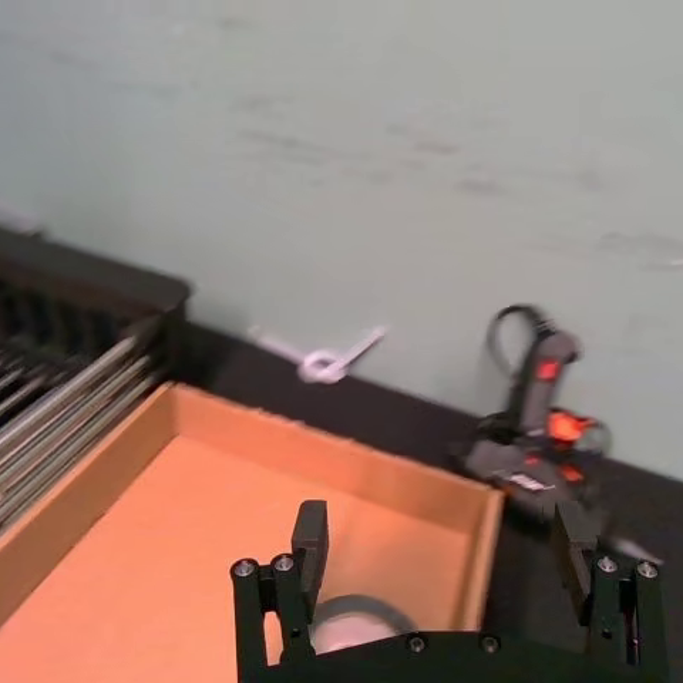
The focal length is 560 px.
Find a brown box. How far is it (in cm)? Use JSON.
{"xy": [107, 586], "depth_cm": 26.2}
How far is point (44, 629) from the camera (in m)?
0.24
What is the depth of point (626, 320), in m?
0.33
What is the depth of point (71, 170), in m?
0.41
